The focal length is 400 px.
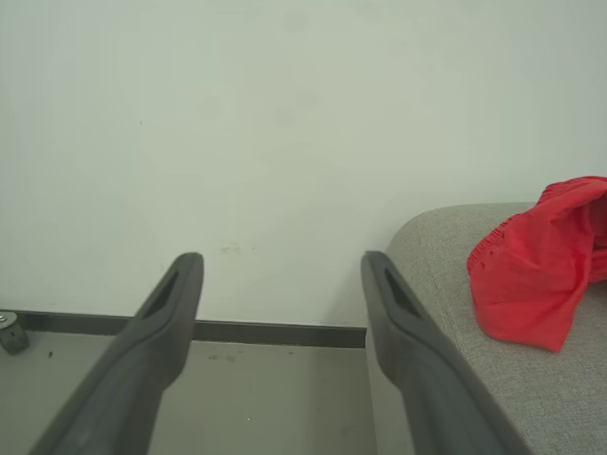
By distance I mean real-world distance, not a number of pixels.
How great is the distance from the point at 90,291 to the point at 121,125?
0.33 meters

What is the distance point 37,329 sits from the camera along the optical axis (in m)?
0.78

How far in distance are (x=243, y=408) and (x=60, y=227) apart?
432 mm

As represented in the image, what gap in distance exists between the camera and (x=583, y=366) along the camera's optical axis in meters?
0.27

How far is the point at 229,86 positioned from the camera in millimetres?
540

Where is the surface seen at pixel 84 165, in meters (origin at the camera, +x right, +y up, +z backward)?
(-0.336, 0.095, -0.610)

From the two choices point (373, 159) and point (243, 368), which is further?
point (243, 368)

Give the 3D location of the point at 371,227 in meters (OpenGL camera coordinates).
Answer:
(0.103, -0.001, -0.617)

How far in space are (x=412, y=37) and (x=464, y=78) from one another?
83mm

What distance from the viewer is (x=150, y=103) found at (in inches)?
22.02

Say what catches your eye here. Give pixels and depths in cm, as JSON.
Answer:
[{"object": "seat", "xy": [591, 419], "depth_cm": 23.8}]

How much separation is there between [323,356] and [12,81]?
0.65 metres

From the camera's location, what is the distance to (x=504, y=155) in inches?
21.55

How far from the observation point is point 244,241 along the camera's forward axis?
649 millimetres

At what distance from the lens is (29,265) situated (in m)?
0.71

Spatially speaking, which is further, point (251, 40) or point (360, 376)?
point (360, 376)

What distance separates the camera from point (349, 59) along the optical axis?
20.13 inches

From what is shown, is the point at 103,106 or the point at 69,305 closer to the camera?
the point at 103,106
